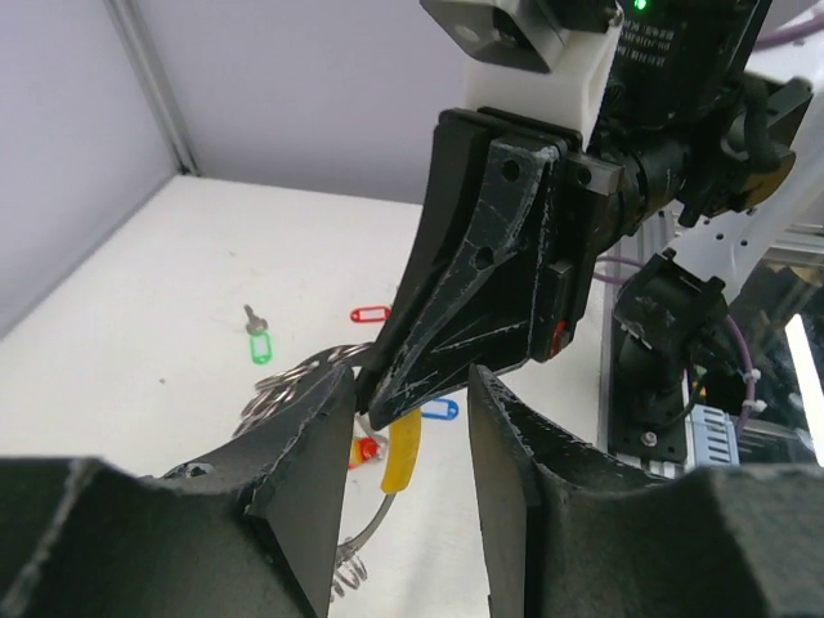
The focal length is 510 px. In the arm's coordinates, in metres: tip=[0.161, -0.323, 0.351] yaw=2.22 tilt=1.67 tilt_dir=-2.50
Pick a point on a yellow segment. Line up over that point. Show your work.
Yellow segment: at (404, 431)
Where the gripper would land: below the picture
Error right in the picture ≈ -0.008 m
Error up in the picture ≈ 0.030 m
Picture right, in the arm's axes = (cos(yaw), sin(yaw)) = (cos(2.22), sin(2.22)) = (-0.605, 0.797)
Picture up, in the arm's axes = (-sin(yaw), cos(yaw)) = (-0.797, -0.605)
Move = error right × picture right + error up × picture up = -0.008 × (-0.605, 0.797) + 0.030 × (-0.797, -0.605) = (-0.019, -0.025) m
New position = tip + move = (0.161, -0.323) + (-0.019, -0.025) = (0.142, -0.348) m
Distance to move = √((-0.019)² + (-0.025)²) = 0.031 m
Lined up already (within 0.02 m)? 0.031 ≥ 0.02, so no
